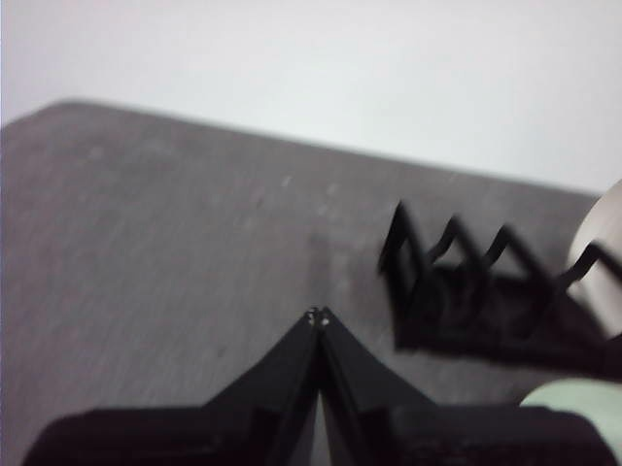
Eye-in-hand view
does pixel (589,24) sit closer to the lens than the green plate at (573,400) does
no
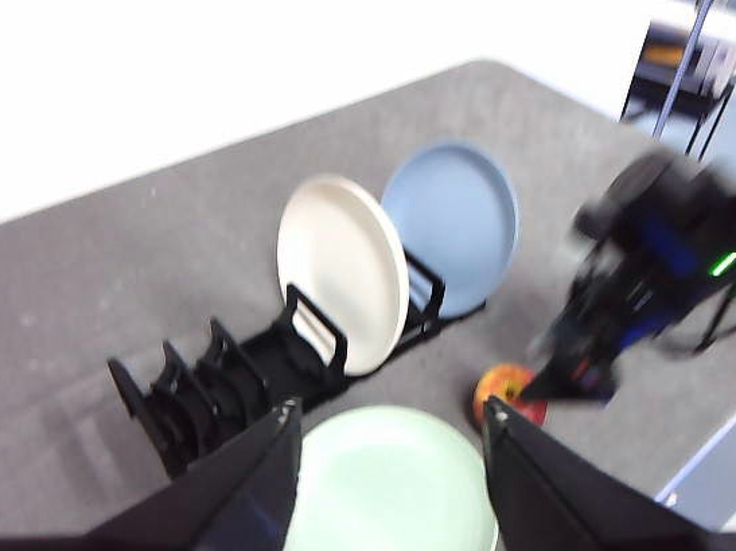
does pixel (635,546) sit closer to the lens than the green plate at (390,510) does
yes
